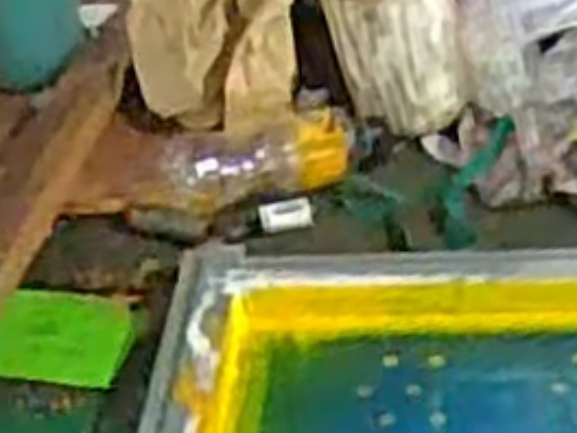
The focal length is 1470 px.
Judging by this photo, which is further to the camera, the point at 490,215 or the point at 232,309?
the point at 490,215

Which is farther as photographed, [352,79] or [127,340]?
[352,79]

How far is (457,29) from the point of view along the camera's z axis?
44.33 inches

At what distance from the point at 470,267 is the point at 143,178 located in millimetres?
296

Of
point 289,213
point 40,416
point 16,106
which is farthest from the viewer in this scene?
point 16,106

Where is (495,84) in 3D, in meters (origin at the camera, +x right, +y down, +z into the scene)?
(0.158, -0.101, 1.124)

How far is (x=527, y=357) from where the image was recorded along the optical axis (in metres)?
0.908

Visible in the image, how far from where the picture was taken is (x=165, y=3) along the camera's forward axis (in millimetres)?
1119

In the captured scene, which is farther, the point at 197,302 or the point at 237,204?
the point at 237,204

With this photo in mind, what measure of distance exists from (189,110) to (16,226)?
0.180 meters

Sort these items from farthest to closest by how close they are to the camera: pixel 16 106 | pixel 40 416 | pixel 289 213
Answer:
pixel 16 106 > pixel 289 213 > pixel 40 416

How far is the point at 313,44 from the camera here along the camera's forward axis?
1150 mm

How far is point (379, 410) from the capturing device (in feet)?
2.840

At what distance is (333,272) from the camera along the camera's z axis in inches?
37.37

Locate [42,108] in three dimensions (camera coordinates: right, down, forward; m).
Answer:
(-0.190, -0.083, 1.124)

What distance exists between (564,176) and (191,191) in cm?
27.0

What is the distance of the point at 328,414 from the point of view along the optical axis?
2.843 feet

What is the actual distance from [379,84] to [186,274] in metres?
0.247

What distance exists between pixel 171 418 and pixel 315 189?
292 mm

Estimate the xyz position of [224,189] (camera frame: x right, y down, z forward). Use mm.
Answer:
(-47, -20, 1064)

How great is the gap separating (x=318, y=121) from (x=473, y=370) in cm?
25.4

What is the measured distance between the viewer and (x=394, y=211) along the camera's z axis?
3.478 ft

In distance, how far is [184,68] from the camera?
3.669 ft
